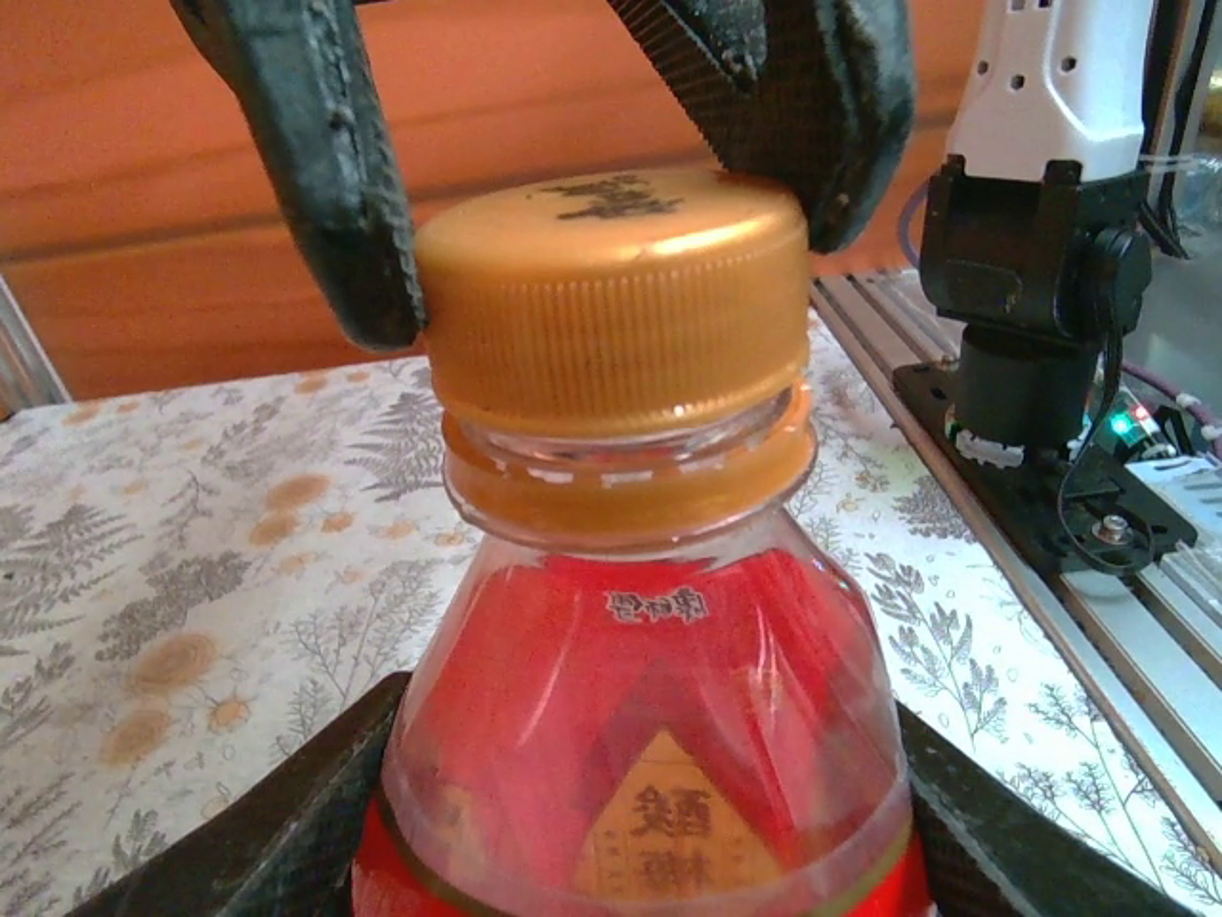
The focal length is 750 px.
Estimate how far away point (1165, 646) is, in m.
0.28
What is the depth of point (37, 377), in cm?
69.9
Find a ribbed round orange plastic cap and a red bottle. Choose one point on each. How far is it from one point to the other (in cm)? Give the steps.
Ribbed round orange plastic cap: at (625, 304), depth ≈ 5.3 cm
Red bottle: at (646, 726), depth ≈ 6.2 cm
Offset in the image plane ≈ 3.3 cm
Depth offset = 6.2 − 5.3 = 0.9 cm
Distance = √(offset in the image plane² + depth offset²) = √(3.3² + 0.9²) = 3.4 cm
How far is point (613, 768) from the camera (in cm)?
6.2
